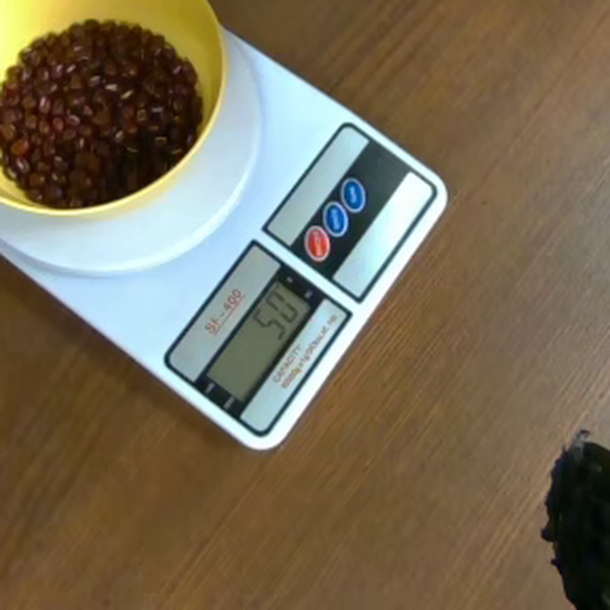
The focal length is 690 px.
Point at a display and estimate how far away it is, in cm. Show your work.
Location: (277, 315)
Edges: (224, 389), (294, 294)
Size in pixels = sqrt((294 - 224)**2 + (389 - 294)**2) = 118 px
Physical size ~ 5.2 cm
Depth = focal length * physical size / size in pixels = 690 * 5.2 / 118 = 30.4 cm
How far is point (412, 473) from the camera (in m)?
0.304
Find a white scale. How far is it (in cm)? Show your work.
Location: (231, 279)
Edges: (104, 331), (295, 76)
Size in pixels = sqrt((295 - 104)**2 + (331 - 76)**2) = 319 px
Physical size ~ 15.1 cm
Depth = focal length * physical size / size in pixels = 690 * 15.1 / 319 = 32.7 cm
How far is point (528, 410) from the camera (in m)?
0.311
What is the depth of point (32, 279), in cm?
31.2
